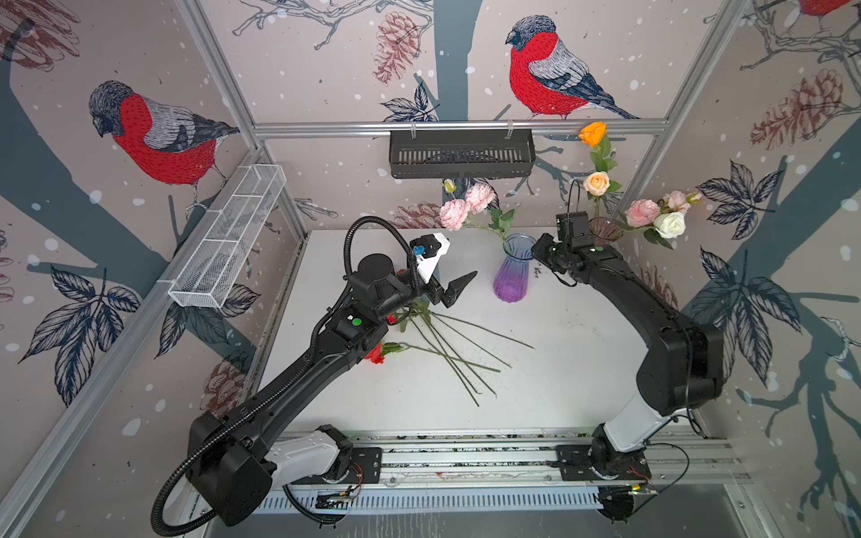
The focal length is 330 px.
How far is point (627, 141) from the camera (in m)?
1.01
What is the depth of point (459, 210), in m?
0.74
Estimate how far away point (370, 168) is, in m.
1.09
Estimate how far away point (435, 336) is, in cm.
95.3
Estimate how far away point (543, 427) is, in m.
0.81
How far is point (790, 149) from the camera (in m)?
0.62
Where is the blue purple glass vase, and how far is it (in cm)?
(510, 282), 109.5 cm
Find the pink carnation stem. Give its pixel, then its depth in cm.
(643, 212), 82.9 cm
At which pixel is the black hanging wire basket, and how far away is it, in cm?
(434, 156), 109.7 cm
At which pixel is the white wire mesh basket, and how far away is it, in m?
(251, 193), 0.919 m
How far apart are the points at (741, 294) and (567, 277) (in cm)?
44.9
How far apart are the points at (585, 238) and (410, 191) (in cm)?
67.1
